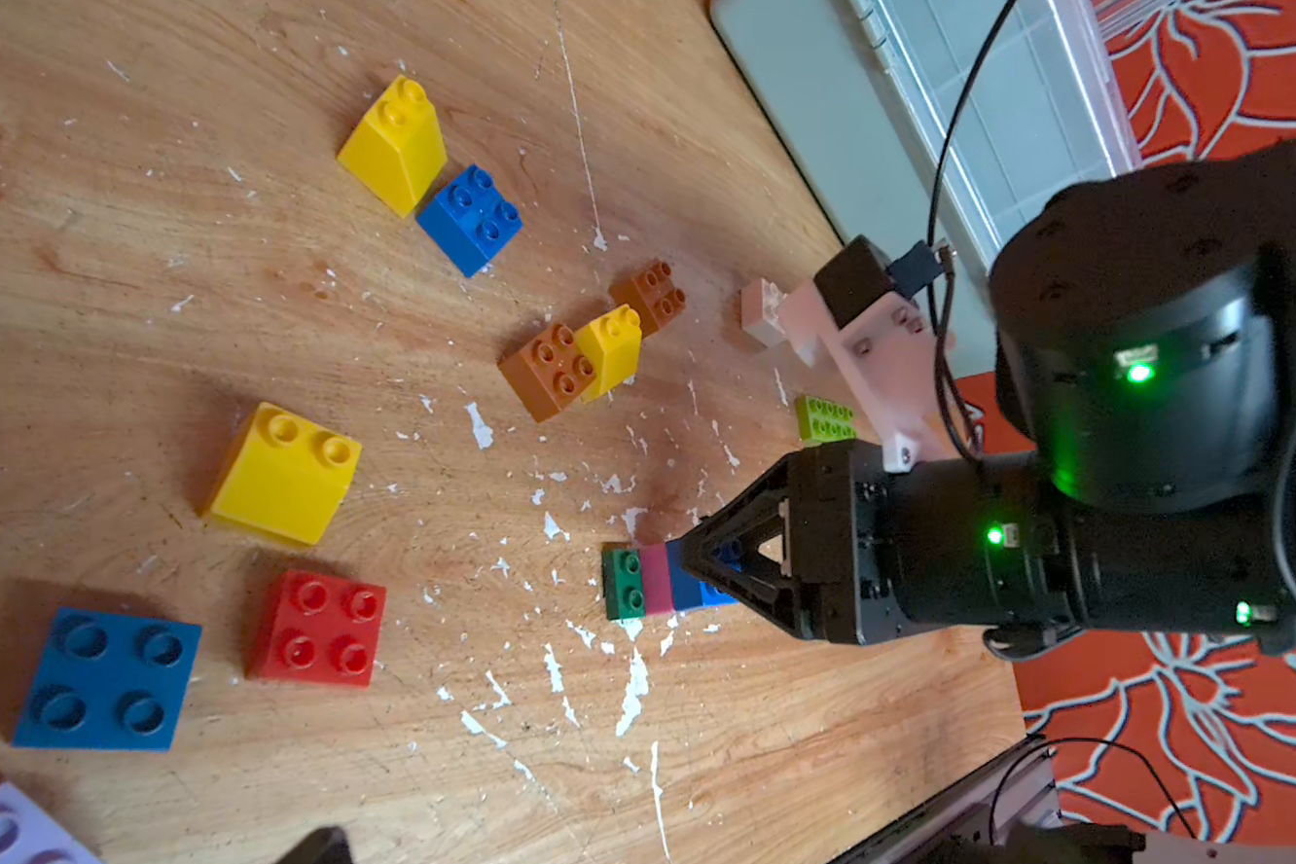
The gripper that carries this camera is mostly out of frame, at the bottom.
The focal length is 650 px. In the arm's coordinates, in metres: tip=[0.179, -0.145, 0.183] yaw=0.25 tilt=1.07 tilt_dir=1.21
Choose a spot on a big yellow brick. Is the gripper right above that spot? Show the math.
Big yellow brick: at (284, 477)
Spot straight below the gripper: (282, 791)
Gap right in the image ≈ -0.023 m
Gap up in the image ≈ 0.086 m
Image right, in the arm's axes = (cos(yaw), sin(yaw)) = (cos(0.25), sin(0.25)) = (0.969, 0.247)
Image up, in the arm's axes = (-sin(yaw), cos(yaw)) = (-0.247, 0.969)
Move = gap right × image right + gap up × image up = -0.023 × (0.969, 0.247) + 0.086 × (-0.247, 0.969) = (-0.044, 0.078) m
Target = tip + move = (0.179, -0.145) + (-0.044, 0.078) = (0.135, -0.067) m
Distance to move = √((-0.044)² + 0.078²) = 0.090 m
Lined up (within 0.02 m)? 0.090 ≥ 0.02, so no
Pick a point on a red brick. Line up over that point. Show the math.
Red brick: at (318, 626)
Spot straight below the gripper: (282, 791)
Gap right in the image ≈ -0.005 m (as if seen from straight overhead; perspective puts the point's pixel right of the landing spot)
Gap up in the image ≈ 0.046 m
Image right, in the arm's axes = (cos(yaw), sin(yaw)) = (cos(0.25), sin(0.25)) = (0.969, 0.247)
Image up, in the arm's axes = (-sin(yaw), cos(yaw)) = (-0.247, 0.969)
Move = gap right × image right + gap up × image up = -0.005 × (0.969, 0.247) + 0.046 × (-0.247, 0.969) = (-0.016, 0.043) m
Target = tip + move = (0.179, -0.145) + (-0.016, 0.043) = (0.163, -0.102) m
Distance to move = √((-0.016)² + 0.043²) = 0.046 m
Already lined up (within 0.02 m)? 0.046 ≥ 0.02, so no
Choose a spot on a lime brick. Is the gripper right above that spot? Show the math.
Lime brick: at (825, 417)
Spot straight below the gripper: (282, 791)
Gap right in the image ≈ 0.324 m
Gap up in the image ≈ 0.223 m
Image right, in the arm's axes = (cos(yaw), sin(yaw)) = (cos(0.25), sin(0.25)) = (0.969, 0.247)
Image up, in the arm's axes = (-sin(yaw), cos(yaw)) = (-0.247, 0.969)
Move = gap right × image right + gap up × image up = 0.324 × (0.969, 0.247) + 0.223 × (-0.247, 0.969) = (0.259, 0.296) m
Target = tip + move = (0.179, -0.145) + (0.259, 0.296) = (0.438, 0.151) m
Distance to move = √(0.259² + 0.296²) = 0.393 m
Lined up (within 0.02 m)? 0.393 ≥ 0.02, so no
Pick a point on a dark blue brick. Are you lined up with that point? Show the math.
Dark blue brick: at (104, 681)
Spot straight below the gripper: (282, 791)
Gap right in the image ≈ -0.053 m
Gap up in the image ≈ 0.028 m
Image right, in the arm's axes = (cos(yaw), sin(yaw)) = (cos(0.25), sin(0.25)) = (0.969, 0.247)
Image up, in the arm's axes = (-sin(yaw), cos(yaw)) = (-0.247, 0.969)
Move = gap right × image right + gap up × image up = -0.053 × (0.969, 0.247) + 0.028 × (-0.247, 0.969) = (-0.058, 0.014) m
Target = tip + move = (0.179, -0.145) + (-0.058, 0.014) = (0.121, -0.131) m
Distance to move = √((-0.058)² + 0.014²) = 0.060 m
Lined up (within 0.02 m)? 0.060 ≥ 0.02, so no
